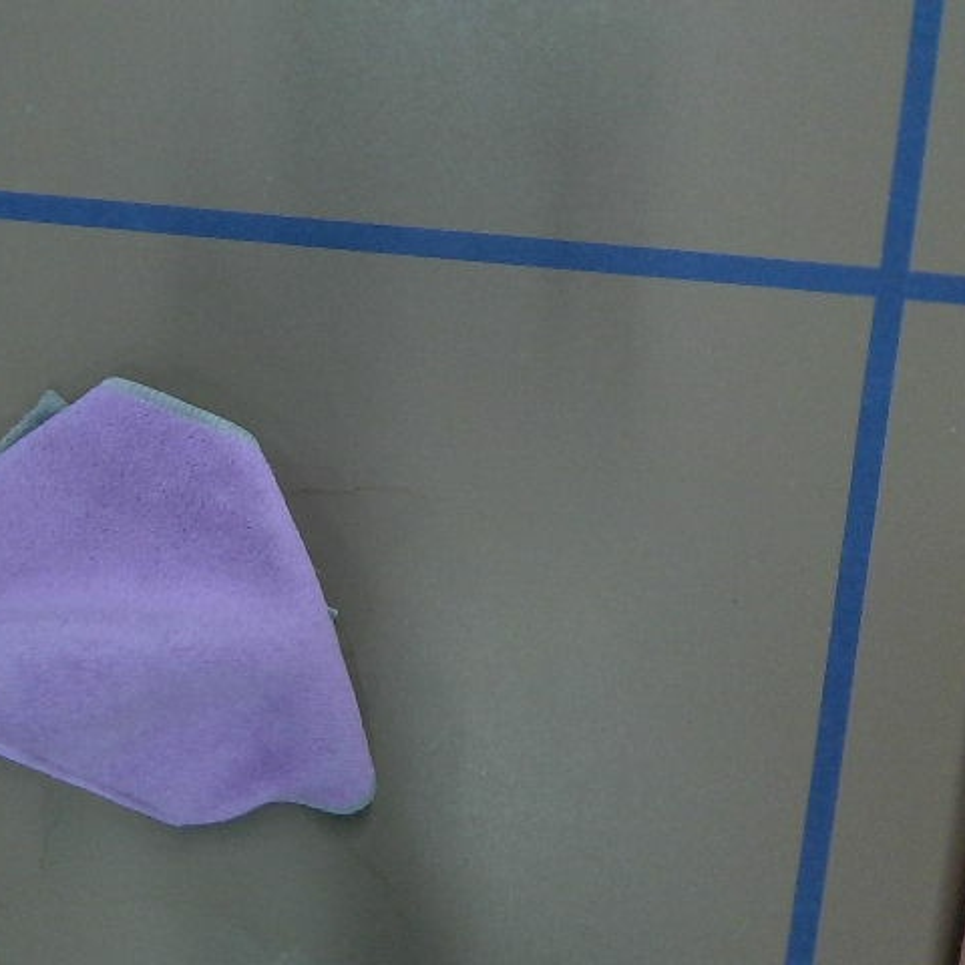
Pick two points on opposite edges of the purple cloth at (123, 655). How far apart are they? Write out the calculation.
Physical span ~ 16.0 cm
Edge pixels: (46, 399), (174, 825)
Apparent span = sqrt((174 - 46)**2 + (825 - 399)**2) = 445 px
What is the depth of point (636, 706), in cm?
34.0
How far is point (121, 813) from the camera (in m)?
0.352
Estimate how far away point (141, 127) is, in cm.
33.9
